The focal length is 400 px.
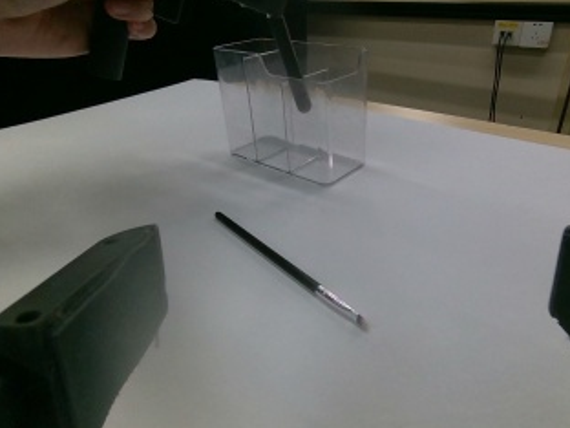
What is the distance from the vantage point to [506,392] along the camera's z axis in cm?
15.8

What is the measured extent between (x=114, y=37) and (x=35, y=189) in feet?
0.521

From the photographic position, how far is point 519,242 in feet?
0.792

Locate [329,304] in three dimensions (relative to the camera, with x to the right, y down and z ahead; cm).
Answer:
(2.5, 4.9, 21.3)

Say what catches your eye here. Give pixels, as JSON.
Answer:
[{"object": "clear box", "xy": [295, 107]}]

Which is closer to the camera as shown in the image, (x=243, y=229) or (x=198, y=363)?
(x=198, y=363)

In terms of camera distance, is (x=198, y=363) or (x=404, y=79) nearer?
(x=198, y=363)

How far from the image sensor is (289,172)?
350 millimetres

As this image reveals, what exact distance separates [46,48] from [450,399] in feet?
1.056

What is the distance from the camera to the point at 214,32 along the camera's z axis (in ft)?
3.588

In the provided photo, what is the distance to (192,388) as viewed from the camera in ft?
0.586

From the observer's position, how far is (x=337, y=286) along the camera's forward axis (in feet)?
0.740

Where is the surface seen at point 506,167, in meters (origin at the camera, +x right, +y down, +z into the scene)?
(0.194, -0.041, 0.329)

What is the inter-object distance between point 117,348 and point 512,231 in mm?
256

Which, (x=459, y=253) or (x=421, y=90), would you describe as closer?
(x=459, y=253)

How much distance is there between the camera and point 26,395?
2.20 inches

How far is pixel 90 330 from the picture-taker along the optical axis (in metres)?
0.062

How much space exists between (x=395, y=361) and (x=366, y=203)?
143 mm
